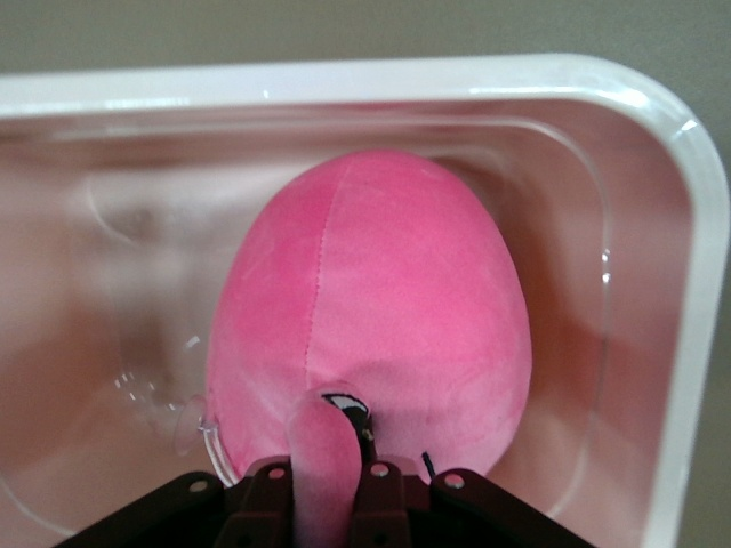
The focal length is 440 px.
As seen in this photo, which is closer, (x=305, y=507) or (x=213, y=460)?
(x=305, y=507)

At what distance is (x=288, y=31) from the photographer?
0.255 meters

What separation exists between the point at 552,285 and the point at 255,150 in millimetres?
193

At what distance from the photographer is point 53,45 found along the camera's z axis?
261mm

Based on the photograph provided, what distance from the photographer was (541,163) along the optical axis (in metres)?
0.233

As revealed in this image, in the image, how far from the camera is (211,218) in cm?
28.2

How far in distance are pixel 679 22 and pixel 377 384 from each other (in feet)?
0.885

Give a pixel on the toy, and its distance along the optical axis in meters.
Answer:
[377, 296], 0.163 meters

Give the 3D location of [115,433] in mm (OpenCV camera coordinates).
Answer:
(-171, 107, 296)

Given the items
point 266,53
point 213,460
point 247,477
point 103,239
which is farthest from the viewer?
point 103,239

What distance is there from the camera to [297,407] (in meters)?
0.128

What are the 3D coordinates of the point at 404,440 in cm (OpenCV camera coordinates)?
(1.3, 5.7, 15.3)

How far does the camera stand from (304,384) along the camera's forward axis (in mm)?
152

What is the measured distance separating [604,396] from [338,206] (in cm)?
14.4

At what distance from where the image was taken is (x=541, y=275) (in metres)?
0.267

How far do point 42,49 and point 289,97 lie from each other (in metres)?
0.231

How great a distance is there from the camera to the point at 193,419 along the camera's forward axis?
314 millimetres

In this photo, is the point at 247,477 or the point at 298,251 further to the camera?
the point at 298,251
